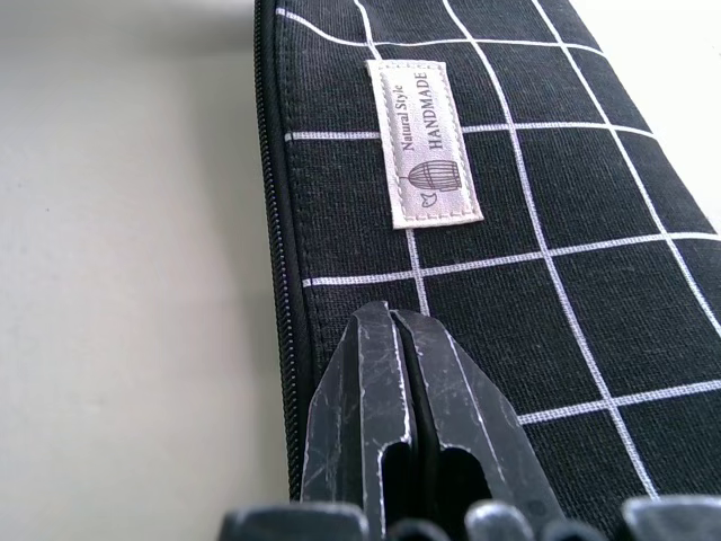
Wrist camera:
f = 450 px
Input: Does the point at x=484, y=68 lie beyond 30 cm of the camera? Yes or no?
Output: no
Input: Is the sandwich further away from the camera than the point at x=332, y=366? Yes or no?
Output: I'd need a view that shows the sandwich, and this one doesn't.
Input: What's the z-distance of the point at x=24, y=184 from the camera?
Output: 12.6 cm.
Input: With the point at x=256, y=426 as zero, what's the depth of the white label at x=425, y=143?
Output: The white label at x=425, y=143 is 2.7 cm farther back.
